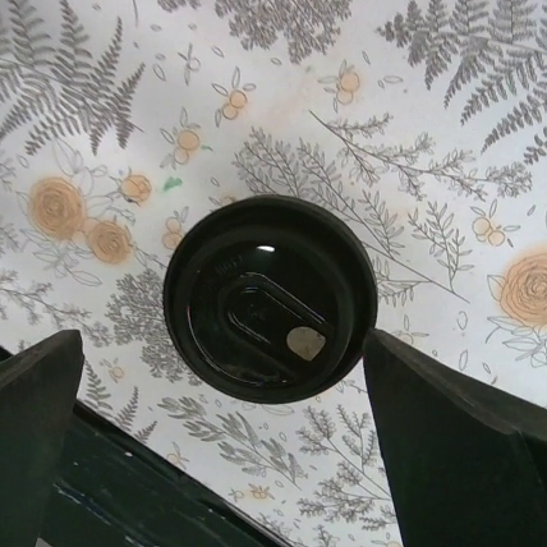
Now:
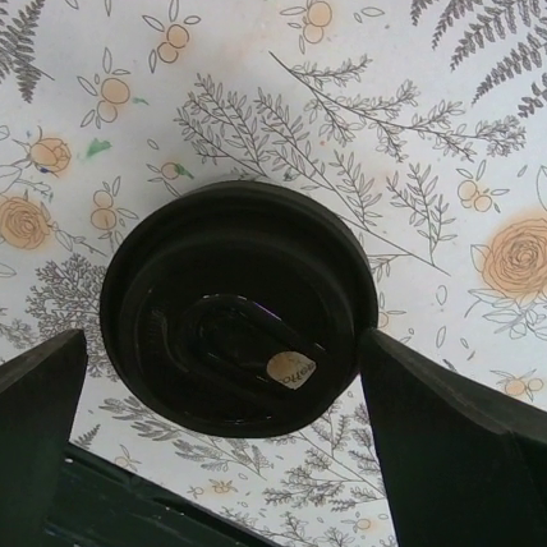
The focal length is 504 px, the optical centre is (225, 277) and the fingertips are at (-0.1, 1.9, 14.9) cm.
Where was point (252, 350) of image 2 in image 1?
[275, 323]
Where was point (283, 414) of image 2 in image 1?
[296, 379]
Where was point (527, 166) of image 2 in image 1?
[535, 206]
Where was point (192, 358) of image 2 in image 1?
[228, 325]
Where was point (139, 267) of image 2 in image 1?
[191, 257]
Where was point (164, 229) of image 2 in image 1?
[211, 230]
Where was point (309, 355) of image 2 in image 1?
[320, 331]
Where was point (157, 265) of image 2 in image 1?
[204, 252]
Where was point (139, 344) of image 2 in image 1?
[190, 312]
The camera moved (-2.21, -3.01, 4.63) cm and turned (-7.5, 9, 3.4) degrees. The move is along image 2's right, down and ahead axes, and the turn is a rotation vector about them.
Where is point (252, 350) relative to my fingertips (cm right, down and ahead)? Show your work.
Match in image 1: (275, 323)
Lens distortion: small
Without the rotation = (275, 323) rotated by (7.5, -9, -3.4) degrees = (196, 256)
Disparity in y = 256 − 350 = -94 px
Pixels from centre = 256 − 277 = -21 px
Depth = (focal length × move down − pixels from centre × move ahead) / disparity = (504 × (-3.01) − (-21) × 4.63) / (-94) = (-1517.04 − (-97.23)) / (-94) = -1419.81 / (-94) = 15.1 cm
Right of the camera = (x − centre x) × depth / focal length = (252 − 225) × 15.1 / 504 = 0.8 cm
Down from the camera = (y − centre y) × depth / focal length = (350 − 277) × 15.1 / 504 = 2.2 cm
Offset = (right, down, depth) − fingertips = (0.8, 2.2, 15.1) − (-0.1, 1.9, 14.9) = (0.9, 0.3, 0.2) cm
Between the fingers? yes
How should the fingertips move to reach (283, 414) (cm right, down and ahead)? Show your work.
Match in image 1: (296, 379)
Lens distortion: small
Without the rotation = (296, 379) rotated by (7.5, -9, -3.4) degrees = (220, 309)
Disparity in y = 309 − 414 = -105 px
Pixels from centre = 309 − 277 = 32 px
Depth = (focal length × move down − pixels from centre × move ahead) / disparity = (504 × (-3.01) − 32 × 4.63) / (-105) = (-1517.04 − 148.16) / (-105) = -1665.2 / (-105) = 15.9 cm
Right of the camera = (x − centre x) × depth / focal length = (283 − 225) × 15.9 / 504 = 1.8 cm
Down from the camera = (y − centre y) × depth / focal length = (414 − 277) × 15.9 / 504 = 4.3 cm
Offset = (right, down, depth) − fingertips = (1.8, 4.3, 15.9) − (-0.1, 1.9, 14.9) = (1.9, 2.4, 1.0) cm
Between the fingers? no
